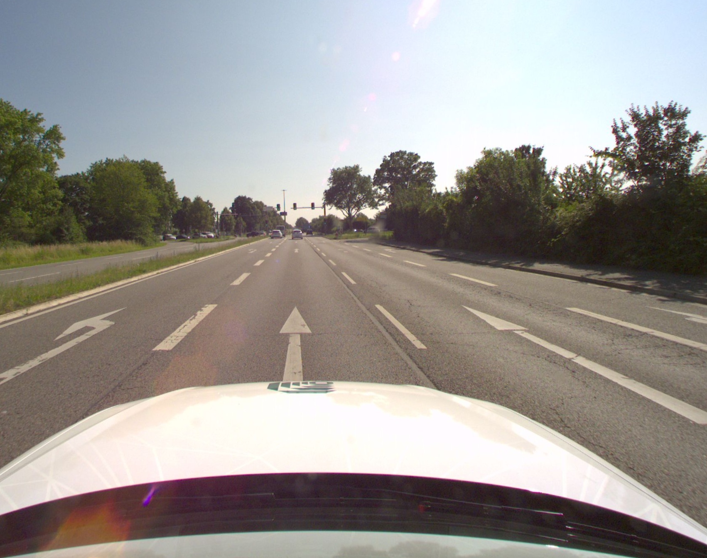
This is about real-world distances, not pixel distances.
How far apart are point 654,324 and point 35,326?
991cm

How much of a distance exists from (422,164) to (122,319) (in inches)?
2087

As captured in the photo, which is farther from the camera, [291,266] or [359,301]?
[291,266]

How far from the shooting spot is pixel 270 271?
47.2 feet

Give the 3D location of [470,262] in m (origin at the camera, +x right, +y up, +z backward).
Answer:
(5.39, 0.86, -20.24)

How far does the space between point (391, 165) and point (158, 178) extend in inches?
1770

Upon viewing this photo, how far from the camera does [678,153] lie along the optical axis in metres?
14.4

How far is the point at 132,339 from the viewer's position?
552cm

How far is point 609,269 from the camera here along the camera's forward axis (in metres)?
14.4

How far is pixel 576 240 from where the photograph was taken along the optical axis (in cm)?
1744

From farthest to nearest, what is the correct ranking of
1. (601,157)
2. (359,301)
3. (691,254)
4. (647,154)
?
(601,157)
(647,154)
(691,254)
(359,301)

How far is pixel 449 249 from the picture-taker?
27.1 m

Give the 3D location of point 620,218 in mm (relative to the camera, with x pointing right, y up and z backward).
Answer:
(9118, 2192, -15442)

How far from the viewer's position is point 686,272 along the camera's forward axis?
12.7 metres

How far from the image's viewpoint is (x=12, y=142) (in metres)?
37.2

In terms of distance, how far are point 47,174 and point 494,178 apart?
49320 millimetres

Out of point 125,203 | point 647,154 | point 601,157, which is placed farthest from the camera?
point 125,203

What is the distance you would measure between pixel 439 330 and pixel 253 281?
7.01 m

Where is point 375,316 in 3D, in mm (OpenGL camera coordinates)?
(322, -623, -7283)

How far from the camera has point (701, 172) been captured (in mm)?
13551

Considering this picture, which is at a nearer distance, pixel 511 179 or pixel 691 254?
pixel 691 254

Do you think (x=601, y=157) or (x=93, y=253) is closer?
(x=601, y=157)

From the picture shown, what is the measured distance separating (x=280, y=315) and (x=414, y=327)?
2.33 metres
